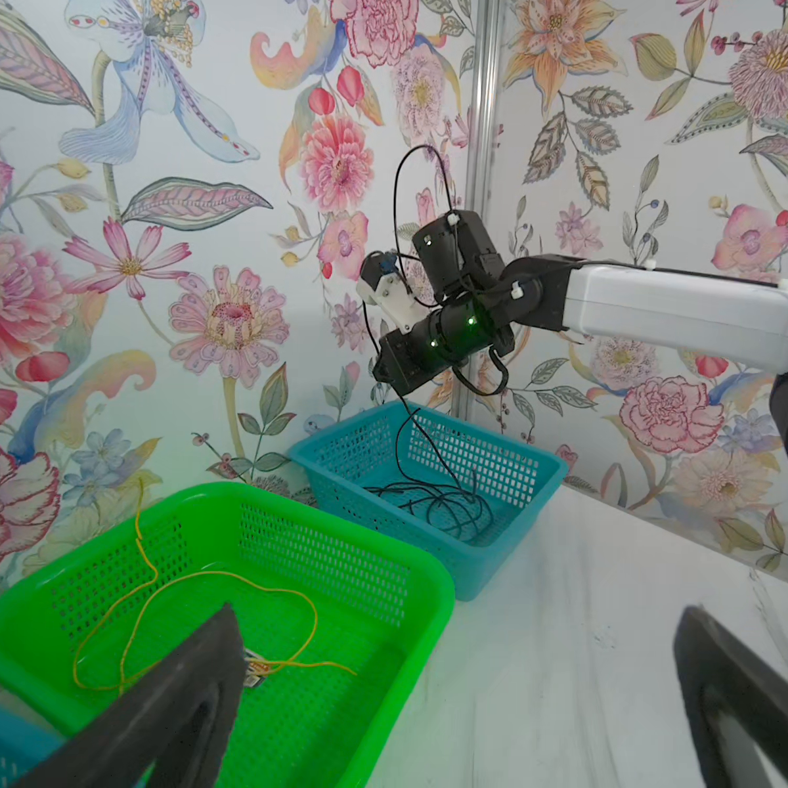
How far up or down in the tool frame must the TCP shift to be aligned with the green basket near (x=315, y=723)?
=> Move the gripper 14.0 in down.
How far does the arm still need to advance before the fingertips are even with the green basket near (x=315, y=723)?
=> About 6.6 in.
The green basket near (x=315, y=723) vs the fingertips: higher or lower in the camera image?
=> The green basket near (x=315, y=723) is lower in the camera image.
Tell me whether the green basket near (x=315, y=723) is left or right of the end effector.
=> Easy: left.
